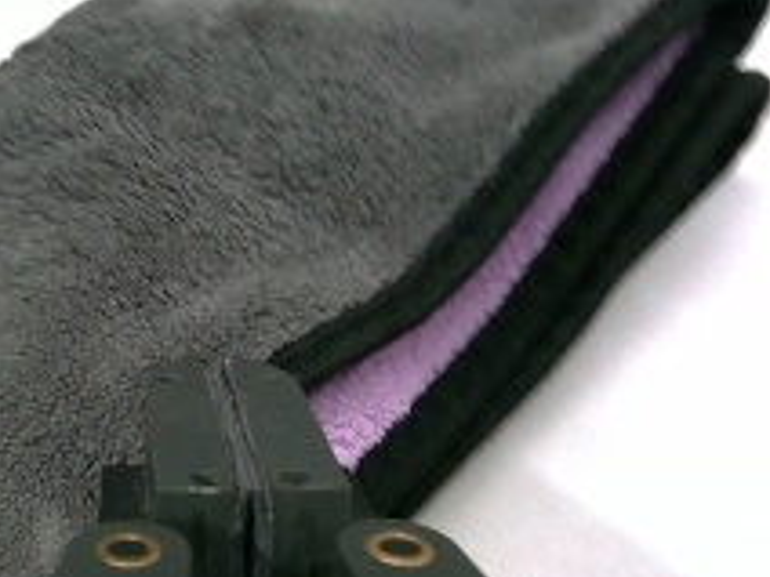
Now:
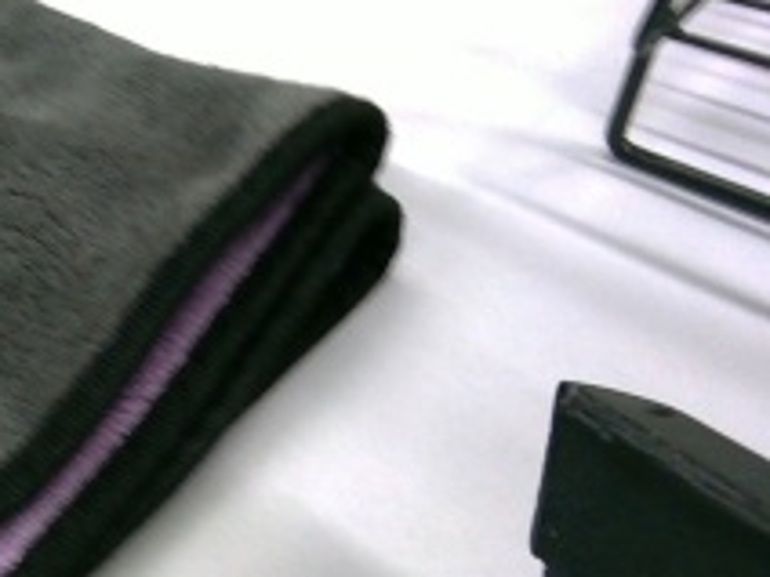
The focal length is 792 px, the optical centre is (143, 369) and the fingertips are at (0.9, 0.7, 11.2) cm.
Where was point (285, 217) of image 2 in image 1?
[648, 95]
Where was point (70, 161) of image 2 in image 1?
[380, 48]
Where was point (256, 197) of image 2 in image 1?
[623, 67]
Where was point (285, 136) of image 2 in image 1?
[657, 2]
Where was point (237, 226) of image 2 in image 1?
[608, 92]
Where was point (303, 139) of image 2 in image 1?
[677, 7]
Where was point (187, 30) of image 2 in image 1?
out of view
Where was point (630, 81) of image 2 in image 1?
out of view
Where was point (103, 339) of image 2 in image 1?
[477, 184]
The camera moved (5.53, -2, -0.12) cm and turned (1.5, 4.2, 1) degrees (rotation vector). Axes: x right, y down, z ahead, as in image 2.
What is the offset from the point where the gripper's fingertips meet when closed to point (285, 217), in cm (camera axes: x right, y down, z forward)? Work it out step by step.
In image 1: (648, 95)
Lens distortion: small
With the camera's turn undone = (648, 95) rotated by (-1.5, -4.2, -1) degrees = (562, 121)
Parallax in x = 562 - 285 = 277 px
Pixels from centre = 562 - 143 = 419 px
Depth = (focal length × move right - pixels from centre × move ahead) / parallax = (792 × 5.53 - 419 × (-0.12)) / 277 = (4379.76 - (-50.28)) / 277 = 4430.04 / 277 = 16.0 cm
Right of the camera = (x - centre x) × depth / focal length = (285 - 143) × 16.0 / 792 = 2.9 cm
Down from the camera = (y - centre y) × depth / focal length = (217 - 369) × 16.0 / 792 = -3.1 cm
Offset = (right, down, depth) - fingertips = (2.9, -3.1, 16.0) - (0.9, 0.7, 11.2) = (2.0, -3.8, 4.8) cm
If I closed now, would that point be between the fingertips? no
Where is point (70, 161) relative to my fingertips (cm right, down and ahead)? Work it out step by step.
In image 1: (380, 48)
Lens distortion: small
With the camera's turn undone = (380, 48) rotated by (-1.5, -4.2, -1) degrees = (311, 74)
Parallax in x = 311 - 70 = 241 px
Pixels from centre = 311 - 143 = 168 px
Depth = (focal length × move right - pixels from centre × move ahead) / parallax = (792 × 5.53 - 168 × (-0.12)) / 241 = (4379.76 - (-20.16)) / 241 = 4399.92 / 241 = 18.3 cm
Right of the camera = (x - centre x) × depth / focal length = (70 - 143) × 18.3 / 792 = -1.7 cm
Down from the camera = (y - centre y) × depth / focal length = (161 - 369) × 18.3 / 792 = -4.8 cm
Offset = (right, down, depth) - fingertips = (-1.7, -4.8, 18.3) - (0.9, 0.7, 11.2) = (-2.6, -5.5, 7.1) cm
If I closed now, would that point be between the fingertips? no
